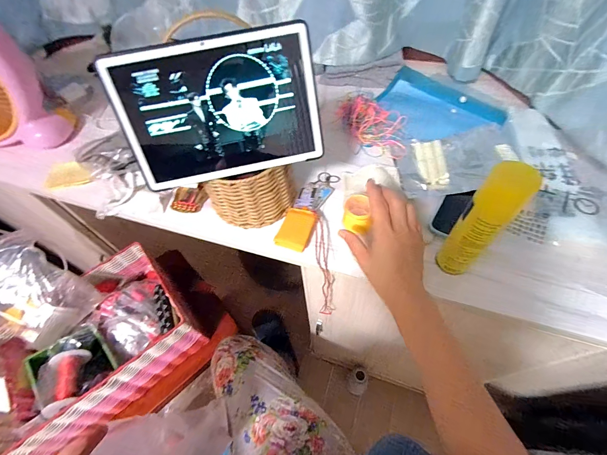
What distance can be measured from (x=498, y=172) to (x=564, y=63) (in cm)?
41.9

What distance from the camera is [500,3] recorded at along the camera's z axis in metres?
0.540

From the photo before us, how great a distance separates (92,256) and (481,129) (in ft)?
3.561

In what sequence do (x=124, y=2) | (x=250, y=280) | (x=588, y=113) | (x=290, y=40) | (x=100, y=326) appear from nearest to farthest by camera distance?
(x=290, y=40)
(x=588, y=113)
(x=100, y=326)
(x=124, y=2)
(x=250, y=280)

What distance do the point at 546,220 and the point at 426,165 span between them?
0.632 feet

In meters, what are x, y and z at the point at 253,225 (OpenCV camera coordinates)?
(-0.081, -0.004, 0.475)

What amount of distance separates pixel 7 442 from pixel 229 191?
59.7 centimetres

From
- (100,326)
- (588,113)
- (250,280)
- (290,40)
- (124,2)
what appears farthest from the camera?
(250,280)

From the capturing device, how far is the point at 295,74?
35.1cm

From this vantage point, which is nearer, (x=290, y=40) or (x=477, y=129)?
(x=290, y=40)

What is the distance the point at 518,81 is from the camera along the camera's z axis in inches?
24.31

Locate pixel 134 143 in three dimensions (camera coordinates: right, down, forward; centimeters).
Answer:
(-20.8, -10.3, 35.8)

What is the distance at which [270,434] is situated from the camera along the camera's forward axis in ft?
1.638

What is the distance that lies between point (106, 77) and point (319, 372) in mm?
1074

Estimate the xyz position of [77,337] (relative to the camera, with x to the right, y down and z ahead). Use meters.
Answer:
(-0.497, 0.241, 0.639)

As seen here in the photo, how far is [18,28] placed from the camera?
0.852 meters

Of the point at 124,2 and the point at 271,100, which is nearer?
the point at 271,100

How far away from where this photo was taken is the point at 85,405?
1.751 feet

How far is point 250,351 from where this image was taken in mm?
603

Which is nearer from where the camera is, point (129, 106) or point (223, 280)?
point (129, 106)

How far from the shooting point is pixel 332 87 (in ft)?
2.303

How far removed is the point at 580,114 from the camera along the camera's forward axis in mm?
499

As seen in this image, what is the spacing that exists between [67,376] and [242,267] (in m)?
0.629
